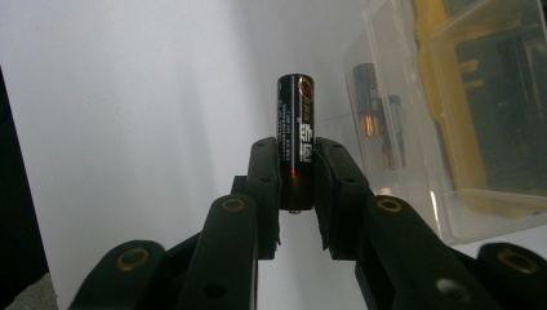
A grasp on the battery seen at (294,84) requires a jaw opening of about 13 mm.
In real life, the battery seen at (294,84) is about 51 mm long.
